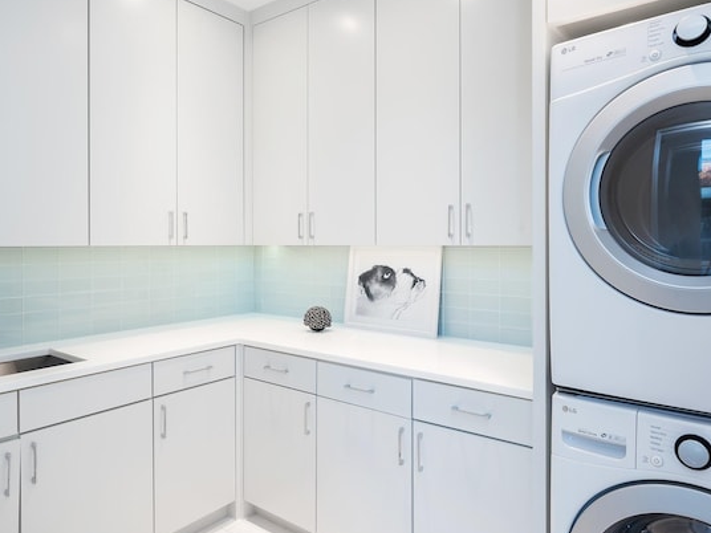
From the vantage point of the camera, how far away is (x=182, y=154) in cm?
243

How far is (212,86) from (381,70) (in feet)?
3.10

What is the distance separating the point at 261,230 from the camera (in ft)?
9.02

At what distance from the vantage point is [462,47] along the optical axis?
1.99 m

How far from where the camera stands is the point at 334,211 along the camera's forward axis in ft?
7.99

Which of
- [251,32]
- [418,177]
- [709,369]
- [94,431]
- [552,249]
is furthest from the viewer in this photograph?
[251,32]

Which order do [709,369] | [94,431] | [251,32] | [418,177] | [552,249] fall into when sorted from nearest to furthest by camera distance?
1. [709,369]
2. [552,249]
3. [94,431]
4. [418,177]
5. [251,32]

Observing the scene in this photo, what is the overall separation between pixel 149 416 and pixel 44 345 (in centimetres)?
63

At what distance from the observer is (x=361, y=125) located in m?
2.32

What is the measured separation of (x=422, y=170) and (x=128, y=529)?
6.35ft

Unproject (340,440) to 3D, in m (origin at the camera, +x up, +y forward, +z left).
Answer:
(-0.72, 2.00, 0.06)

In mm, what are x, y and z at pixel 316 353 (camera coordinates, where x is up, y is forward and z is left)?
(-372, 2063, 169)

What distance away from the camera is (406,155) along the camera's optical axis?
2177 millimetres

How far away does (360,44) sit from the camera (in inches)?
90.4

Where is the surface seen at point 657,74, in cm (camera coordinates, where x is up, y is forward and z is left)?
(46, 118, -73)

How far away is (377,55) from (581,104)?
1.21 meters

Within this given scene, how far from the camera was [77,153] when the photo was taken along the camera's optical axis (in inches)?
79.6

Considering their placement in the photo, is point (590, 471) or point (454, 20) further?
point (454, 20)

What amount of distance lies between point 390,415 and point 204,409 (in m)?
0.90

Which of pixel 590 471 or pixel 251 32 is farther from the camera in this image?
pixel 251 32

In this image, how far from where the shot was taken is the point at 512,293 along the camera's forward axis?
2.23 m

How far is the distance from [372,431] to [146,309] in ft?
4.87

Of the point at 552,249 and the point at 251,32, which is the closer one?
the point at 552,249
